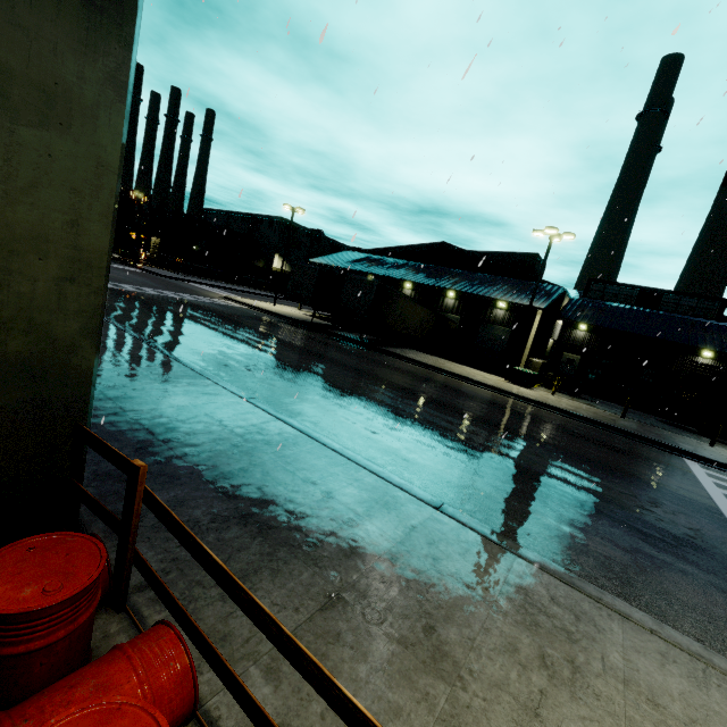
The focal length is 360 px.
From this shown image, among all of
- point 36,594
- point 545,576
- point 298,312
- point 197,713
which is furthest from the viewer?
point 298,312

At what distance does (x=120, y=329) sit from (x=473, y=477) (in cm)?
1173

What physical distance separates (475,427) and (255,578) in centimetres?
976

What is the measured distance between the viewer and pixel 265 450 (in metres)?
6.30

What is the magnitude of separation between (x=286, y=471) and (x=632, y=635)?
4.78 meters

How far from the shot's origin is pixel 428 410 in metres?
12.8

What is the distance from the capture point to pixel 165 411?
6.81 metres

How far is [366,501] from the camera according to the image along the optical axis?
551 cm

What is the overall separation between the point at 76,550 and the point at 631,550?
325 inches

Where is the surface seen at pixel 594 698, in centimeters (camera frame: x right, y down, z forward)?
(208, 301, 327)

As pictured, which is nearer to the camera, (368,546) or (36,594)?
(36,594)

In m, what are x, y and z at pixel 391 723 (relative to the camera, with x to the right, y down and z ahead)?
(0.20, 2.63, 2.66)

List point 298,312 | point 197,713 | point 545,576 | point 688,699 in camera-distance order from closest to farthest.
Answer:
point 197,713 < point 688,699 < point 545,576 < point 298,312

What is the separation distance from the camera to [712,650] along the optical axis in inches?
182

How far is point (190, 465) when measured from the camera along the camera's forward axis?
17.3ft

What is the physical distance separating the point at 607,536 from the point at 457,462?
10.2ft

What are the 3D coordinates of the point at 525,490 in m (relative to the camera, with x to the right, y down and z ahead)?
(3.60, 2.82, 8.09)

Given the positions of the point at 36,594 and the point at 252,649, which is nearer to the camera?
the point at 36,594

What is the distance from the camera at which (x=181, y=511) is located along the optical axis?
4289 millimetres

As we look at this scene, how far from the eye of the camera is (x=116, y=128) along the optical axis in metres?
2.88

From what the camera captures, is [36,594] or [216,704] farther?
[216,704]

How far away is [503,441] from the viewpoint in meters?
11.4

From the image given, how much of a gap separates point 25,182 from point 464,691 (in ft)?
17.0
